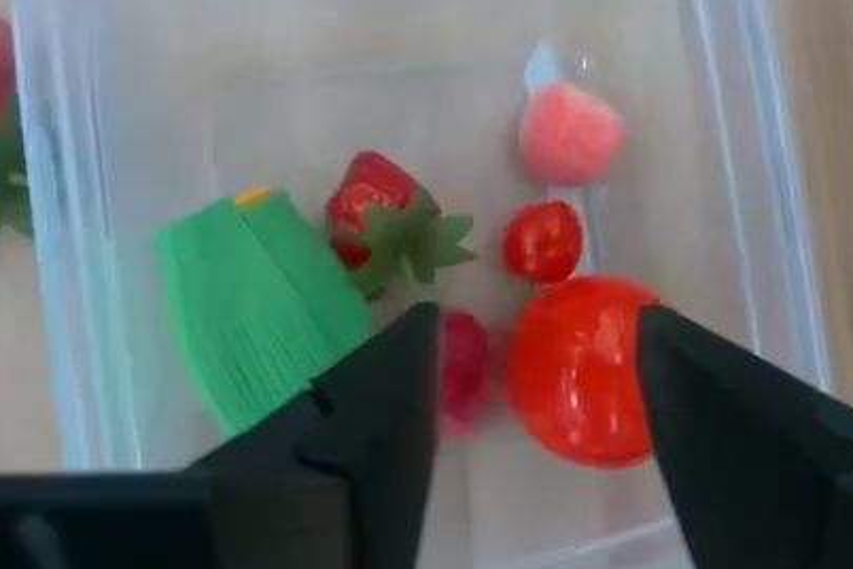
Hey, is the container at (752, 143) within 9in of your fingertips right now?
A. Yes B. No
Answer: A
